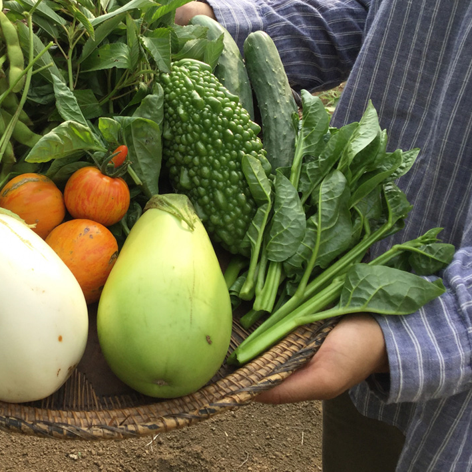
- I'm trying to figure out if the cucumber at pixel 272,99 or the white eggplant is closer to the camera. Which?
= white eggplant
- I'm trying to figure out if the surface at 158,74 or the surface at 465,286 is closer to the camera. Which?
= surface at 465,286
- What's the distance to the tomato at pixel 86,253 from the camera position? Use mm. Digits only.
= 725
